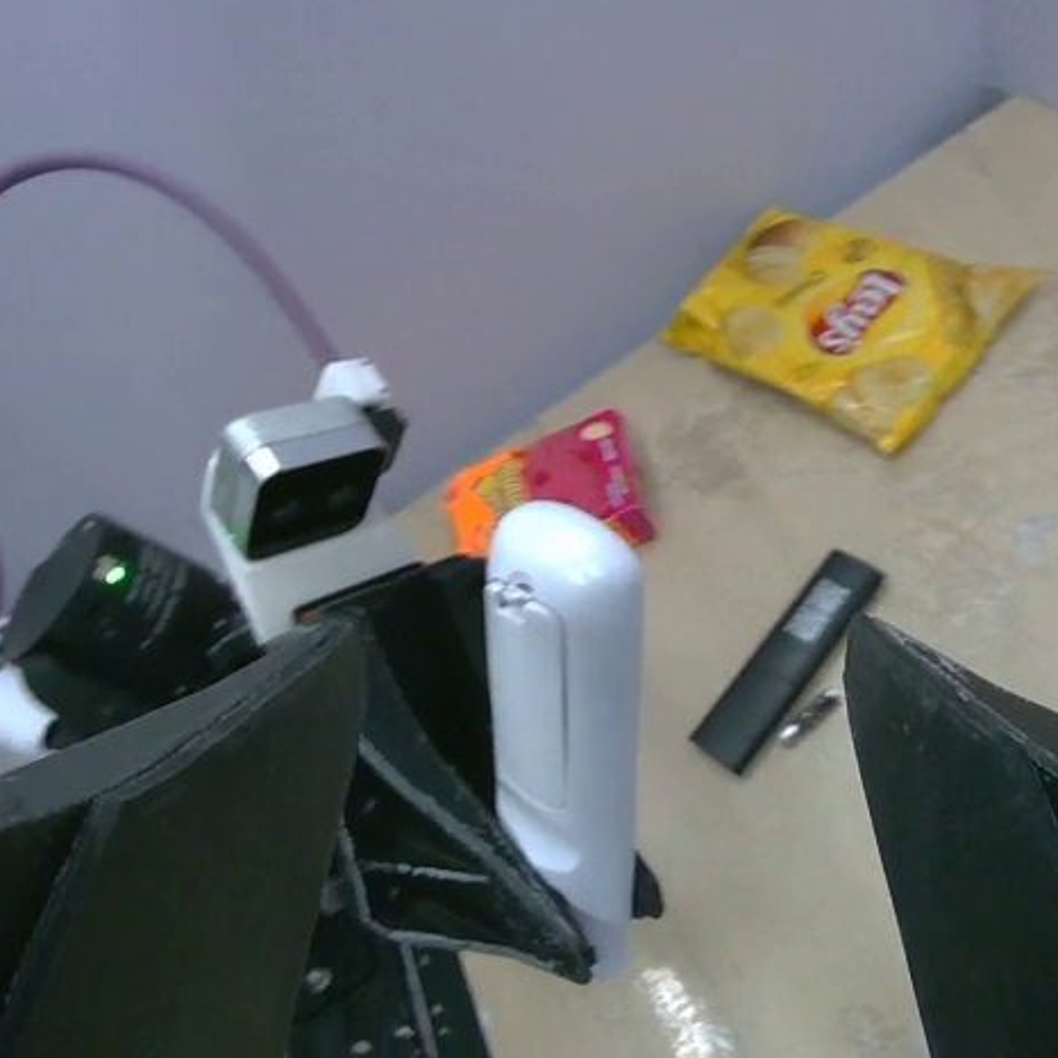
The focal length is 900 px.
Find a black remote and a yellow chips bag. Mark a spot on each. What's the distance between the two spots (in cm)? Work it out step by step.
Black remote: at (745, 716), depth ≈ 52.5 cm
Yellow chips bag: at (868, 325), depth ≈ 64.1 cm
Offset in the image plane ≈ 27.7 cm
Depth offset = 64.1 - 52.5 = 11.6 cm
Total distance = sqrt(offset in the image plane^2 + depth offset^2) = sqrt(27.7^2 + 11.6^2) = 30.0 cm
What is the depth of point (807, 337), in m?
0.654
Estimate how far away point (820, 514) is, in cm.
59.8
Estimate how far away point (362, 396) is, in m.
0.279
